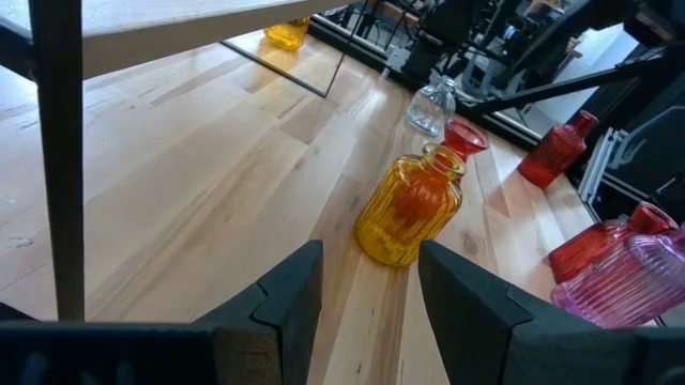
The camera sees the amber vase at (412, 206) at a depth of 25cm.
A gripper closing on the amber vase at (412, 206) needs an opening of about 6cm.
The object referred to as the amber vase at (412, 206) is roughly 10cm long.
